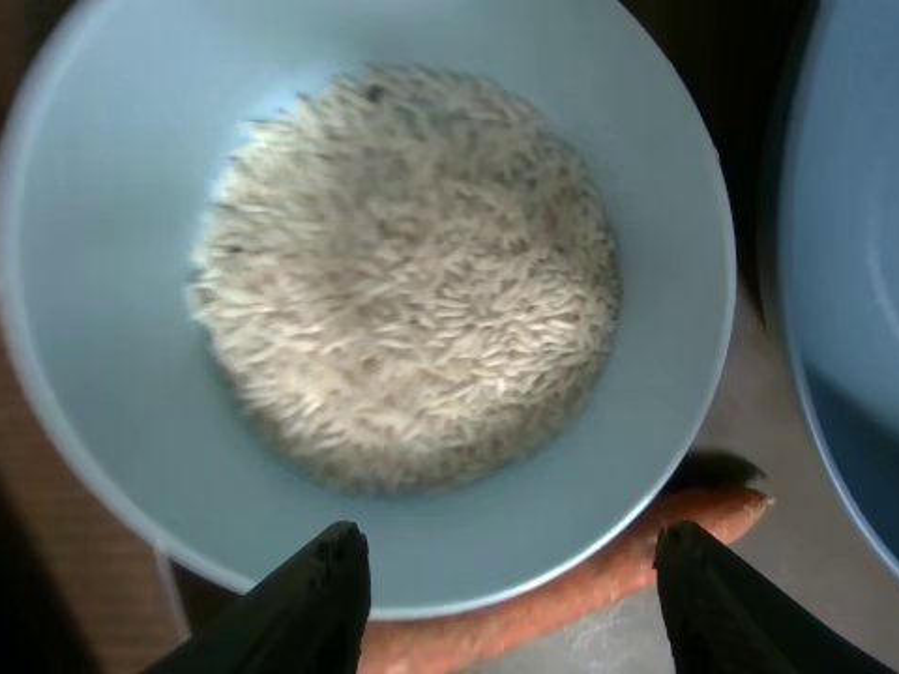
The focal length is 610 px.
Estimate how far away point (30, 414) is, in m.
0.157
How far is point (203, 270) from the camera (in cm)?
13.3
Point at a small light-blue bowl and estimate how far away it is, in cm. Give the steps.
Position in the image: (160, 72)
Endpoints: (0, 308), (733, 308)
Size in pixels = 733 - 0 = 733 px
Actual size ≈ 12.0 cm
Depth = focal length * actual size / size in pixels = 610 * 12.0 / 733 = 10.0 cm
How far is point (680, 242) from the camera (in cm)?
10.8
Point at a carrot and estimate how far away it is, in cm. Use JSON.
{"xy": [418, 646], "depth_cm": 14.3}
